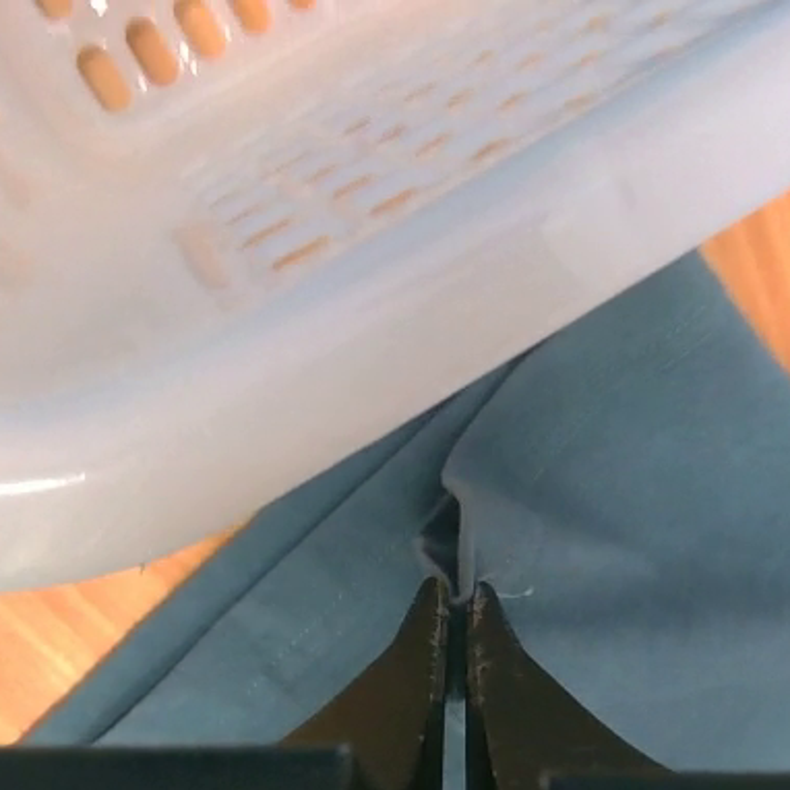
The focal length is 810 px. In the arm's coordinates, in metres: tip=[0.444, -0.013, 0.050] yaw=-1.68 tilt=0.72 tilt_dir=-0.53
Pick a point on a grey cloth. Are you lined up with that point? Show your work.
Grey cloth: pixel (689, 549)
Spot straight below the gripper: (404, 560)
Offset right in the picture ≈ 0.072 m
Offset up in the picture ≈ -0.002 m
Picture right, in the arm's axes = (cos(yaw), sin(yaw)) = (cos(-1.68), sin(-1.68)) = (-0.109, -0.994)
Picture up, in the arm's axes = (-sin(yaw), cos(yaw)) = (0.994, -0.109)
Move = offset right * picture right + offset up * picture up = 0.072 * (-0.109, -0.994) + (-0.002) * (0.994, -0.109) = (-0.010, -0.071) m
Target = tip + move = (0.444, -0.013) + (-0.010, -0.071) = (0.434, -0.084) m
Distance to move = sqrt((-0.010)^2 + (-0.071)^2) = 0.072 m
Lined up (within 0.02 m)? 0.072 >= 0.02, so no
